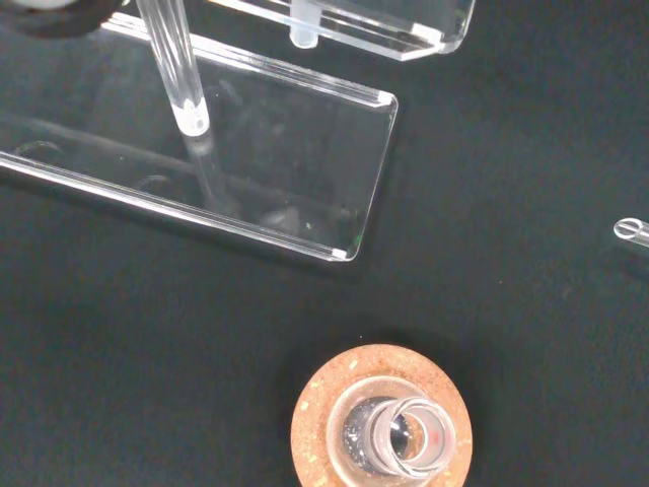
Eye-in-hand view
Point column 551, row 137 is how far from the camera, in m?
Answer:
About 0.34 meters.
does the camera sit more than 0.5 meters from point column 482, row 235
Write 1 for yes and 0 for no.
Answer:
0
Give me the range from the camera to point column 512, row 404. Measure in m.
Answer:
About 0.30 meters.
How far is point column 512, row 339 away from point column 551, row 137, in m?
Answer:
About 0.11 meters.
